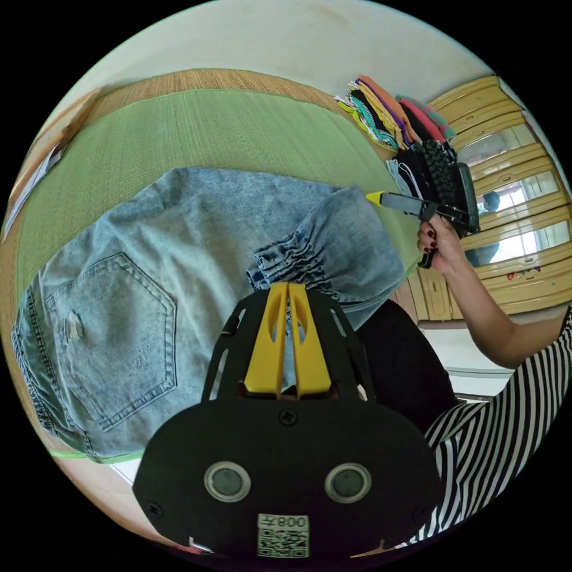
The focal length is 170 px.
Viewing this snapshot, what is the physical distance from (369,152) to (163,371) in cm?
87.4

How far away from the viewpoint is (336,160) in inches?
14.72

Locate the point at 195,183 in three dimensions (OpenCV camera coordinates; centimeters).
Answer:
(-15.1, -17.1, 21.0)

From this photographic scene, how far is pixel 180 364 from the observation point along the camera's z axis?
0.179 metres

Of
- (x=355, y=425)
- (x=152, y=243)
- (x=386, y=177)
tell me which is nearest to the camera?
(x=355, y=425)

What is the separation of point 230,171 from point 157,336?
0.284 m

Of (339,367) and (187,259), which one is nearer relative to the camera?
(339,367)

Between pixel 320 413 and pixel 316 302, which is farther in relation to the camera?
pixel 316 302

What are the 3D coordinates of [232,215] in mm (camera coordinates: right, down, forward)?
(-89, -116, 238)

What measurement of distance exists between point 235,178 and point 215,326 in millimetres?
241

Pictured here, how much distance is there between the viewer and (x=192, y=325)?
0.193 meters

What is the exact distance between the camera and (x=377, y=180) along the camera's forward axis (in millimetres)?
445

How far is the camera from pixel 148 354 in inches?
6.52

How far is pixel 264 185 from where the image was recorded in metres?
0.263

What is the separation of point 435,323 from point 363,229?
1.744 metres

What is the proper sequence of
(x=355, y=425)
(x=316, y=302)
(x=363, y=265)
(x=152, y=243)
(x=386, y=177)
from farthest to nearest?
(x=386, y=177), (x=363, y=265), (x=152, y=243), (x=316, y=302), (x=355, y=425)

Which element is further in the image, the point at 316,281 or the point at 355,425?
the point at 316,281

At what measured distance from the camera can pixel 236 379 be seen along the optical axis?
0.205 feet

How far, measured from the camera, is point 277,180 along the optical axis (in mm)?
274

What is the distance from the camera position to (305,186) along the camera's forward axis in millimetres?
301

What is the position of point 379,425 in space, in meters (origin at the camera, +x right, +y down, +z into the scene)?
(0.031, 0.047, 0.041)

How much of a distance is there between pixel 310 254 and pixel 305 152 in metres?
0.297

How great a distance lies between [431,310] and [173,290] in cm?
196.8
